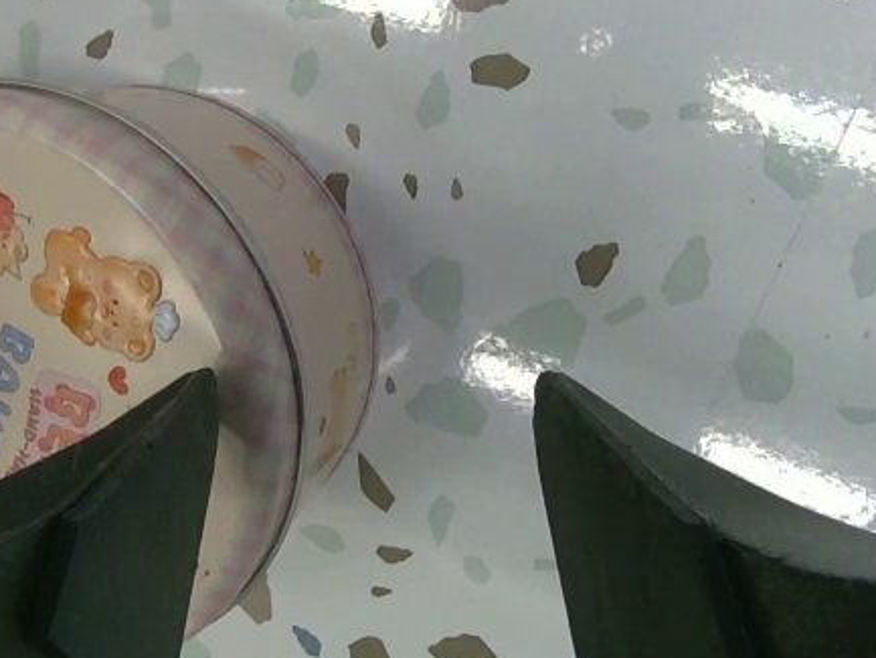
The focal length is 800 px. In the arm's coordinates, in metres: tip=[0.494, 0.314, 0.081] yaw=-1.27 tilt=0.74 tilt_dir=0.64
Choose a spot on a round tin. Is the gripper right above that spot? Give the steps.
Round tin: pixel (126, 237)
Where the gripper would land: (447, 321)
Gap right in the picture ≈ -0.046 m
Gap up in the picture ≈ 0.028 m
Picture right, in the arm's axes = (cos(yaw), sin(yaw)) = (cos(-1.27), sin(-1.27)) = (0.296, -0.955)
Picture up, in the arm's axes = (-sin(yaw), cos(yaw)) = (0.955, 0.296)
Move = gap right · picture right + gap up · picture up = -0.046 · (0.296, -0.955) + 0.028 · (0.955, 0.296) = (0.013, 0.052) m
New position = tip + move = (0.494, 0.314) + (0.013, 0.052) = (0.507, 0.366) m
Distance to move = √(0.013² + 0.052²) = 0.054 m
Lined up (within 0.02 m)? 0.054 ≥ 0.02, so no
